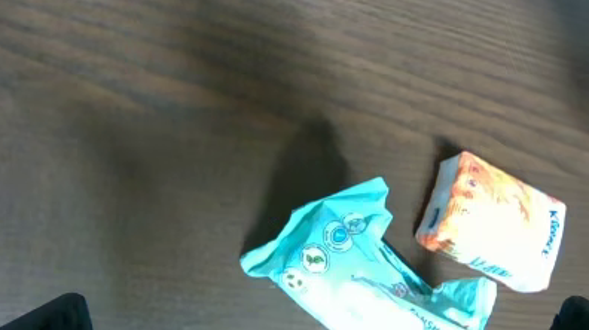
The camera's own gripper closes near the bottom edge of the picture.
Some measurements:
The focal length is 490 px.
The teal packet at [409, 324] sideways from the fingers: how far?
4 centimetres right
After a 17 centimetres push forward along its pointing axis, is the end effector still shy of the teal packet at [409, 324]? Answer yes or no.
no
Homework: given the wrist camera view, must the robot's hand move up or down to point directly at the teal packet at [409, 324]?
down
